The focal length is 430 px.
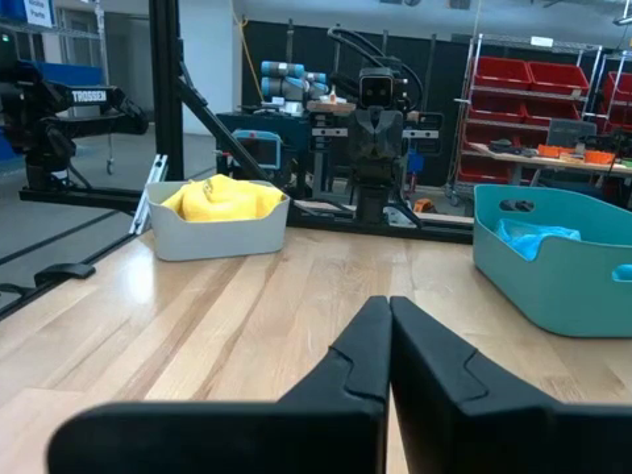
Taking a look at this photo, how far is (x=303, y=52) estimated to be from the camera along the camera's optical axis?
4.118 m

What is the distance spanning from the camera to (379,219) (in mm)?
753

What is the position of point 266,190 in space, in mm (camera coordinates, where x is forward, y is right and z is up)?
(664, -74, 71)

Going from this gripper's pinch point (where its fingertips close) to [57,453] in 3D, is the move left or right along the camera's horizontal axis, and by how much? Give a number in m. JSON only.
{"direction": "left", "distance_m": 0.042}

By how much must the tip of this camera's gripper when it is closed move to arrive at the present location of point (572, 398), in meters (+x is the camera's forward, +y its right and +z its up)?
(0.248, 0.206, -0.123)

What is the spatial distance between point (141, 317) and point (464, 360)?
438mm

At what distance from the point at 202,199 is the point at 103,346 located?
0.269 meters

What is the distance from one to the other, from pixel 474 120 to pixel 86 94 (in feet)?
11.478

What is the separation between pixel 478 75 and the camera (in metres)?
3.691

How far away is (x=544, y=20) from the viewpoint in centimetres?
379.7

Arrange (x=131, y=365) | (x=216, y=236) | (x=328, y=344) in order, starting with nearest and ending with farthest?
1. (x=131, y=365)
2. (x=328, y=344)
3. (x=216, y=236)

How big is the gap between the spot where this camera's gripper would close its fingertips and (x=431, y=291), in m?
0.459

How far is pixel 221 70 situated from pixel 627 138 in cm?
369.4

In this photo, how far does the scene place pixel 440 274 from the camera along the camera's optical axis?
0.601m

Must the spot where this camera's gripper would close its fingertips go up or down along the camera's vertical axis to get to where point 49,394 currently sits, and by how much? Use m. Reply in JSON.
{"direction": "down", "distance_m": 0.101}

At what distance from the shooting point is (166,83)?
27.67 inches

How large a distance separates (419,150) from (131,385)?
44.5 centimetres

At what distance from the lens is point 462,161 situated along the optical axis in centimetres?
372.0

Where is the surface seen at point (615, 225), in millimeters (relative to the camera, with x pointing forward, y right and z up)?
(540, 404, 15)

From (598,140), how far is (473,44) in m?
1.417

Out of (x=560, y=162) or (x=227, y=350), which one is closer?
(x=227, y=350)

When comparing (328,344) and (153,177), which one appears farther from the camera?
(153,177)

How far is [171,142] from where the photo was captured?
0.736 m

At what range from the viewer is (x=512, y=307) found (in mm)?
514

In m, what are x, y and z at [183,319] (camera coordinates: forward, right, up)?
(0.454, -0.136, -0.085)

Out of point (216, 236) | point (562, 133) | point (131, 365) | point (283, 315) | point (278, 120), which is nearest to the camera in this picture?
point (131, 365)

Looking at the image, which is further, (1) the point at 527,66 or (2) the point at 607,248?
(1) the point at 527,66
